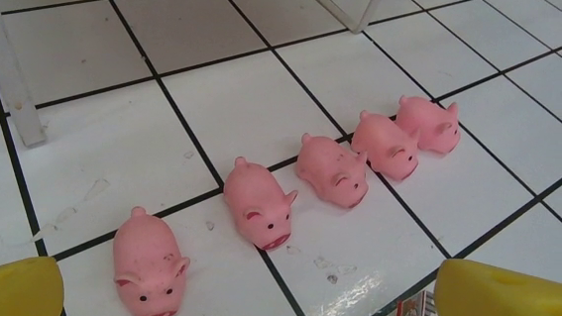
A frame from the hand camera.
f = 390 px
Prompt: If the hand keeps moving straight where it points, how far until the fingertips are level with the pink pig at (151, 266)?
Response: 5.9 cm

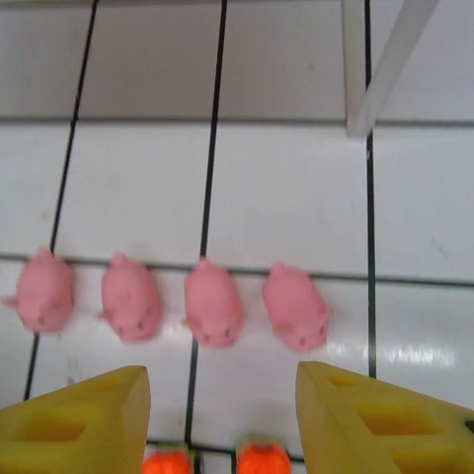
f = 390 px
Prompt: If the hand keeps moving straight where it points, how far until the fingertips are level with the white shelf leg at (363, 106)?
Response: 16.3 cm

